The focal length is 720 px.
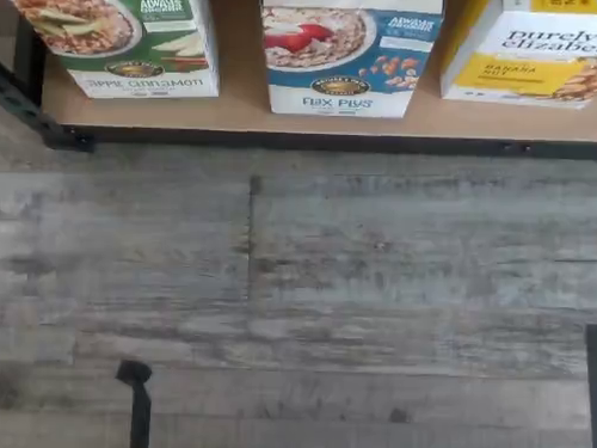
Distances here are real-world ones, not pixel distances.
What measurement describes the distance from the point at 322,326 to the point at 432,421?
142 millimetres

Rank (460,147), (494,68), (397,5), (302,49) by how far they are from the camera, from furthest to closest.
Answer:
1. (460,147)
2. (494,68)
3. (302,49)
4. (397,5)

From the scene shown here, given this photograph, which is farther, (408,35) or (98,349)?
(98,349)

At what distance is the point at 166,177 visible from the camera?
2.503ft

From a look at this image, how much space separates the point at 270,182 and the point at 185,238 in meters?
0.107

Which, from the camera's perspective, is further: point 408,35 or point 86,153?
point 86,153

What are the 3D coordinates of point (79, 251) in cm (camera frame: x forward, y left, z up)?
(75.4, 23.1, -2.9)

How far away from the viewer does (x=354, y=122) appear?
2.248 feet

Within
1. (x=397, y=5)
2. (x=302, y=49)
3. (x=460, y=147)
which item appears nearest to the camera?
(x=397, y=5)

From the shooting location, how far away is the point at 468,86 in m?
0.646

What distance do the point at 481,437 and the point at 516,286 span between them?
155 mm

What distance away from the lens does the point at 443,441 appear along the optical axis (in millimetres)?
723

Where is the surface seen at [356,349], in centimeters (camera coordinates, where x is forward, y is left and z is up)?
(73.5, -5.9, -12.8)

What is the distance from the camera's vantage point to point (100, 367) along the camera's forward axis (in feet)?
2.421

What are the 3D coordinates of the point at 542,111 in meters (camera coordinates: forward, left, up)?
(0.690, -0.230, 0.106)

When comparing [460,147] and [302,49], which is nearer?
[302,49]

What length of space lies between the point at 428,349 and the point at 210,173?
0.289m

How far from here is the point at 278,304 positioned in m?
0.742

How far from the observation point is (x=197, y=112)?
0.691m

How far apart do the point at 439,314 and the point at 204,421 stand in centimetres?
26.2

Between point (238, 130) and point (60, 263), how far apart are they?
0.791ft

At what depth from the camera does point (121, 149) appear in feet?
2.519

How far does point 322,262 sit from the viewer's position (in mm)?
747
